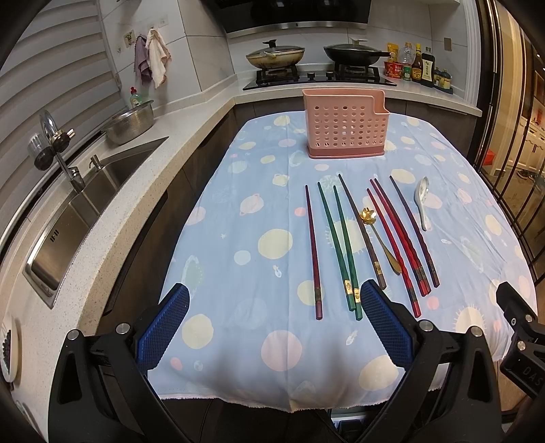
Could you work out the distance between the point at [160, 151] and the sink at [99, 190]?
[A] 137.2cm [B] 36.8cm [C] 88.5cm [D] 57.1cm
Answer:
B
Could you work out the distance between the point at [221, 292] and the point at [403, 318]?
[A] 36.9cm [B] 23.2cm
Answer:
B
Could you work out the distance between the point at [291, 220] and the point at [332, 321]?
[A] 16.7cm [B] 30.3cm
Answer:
A
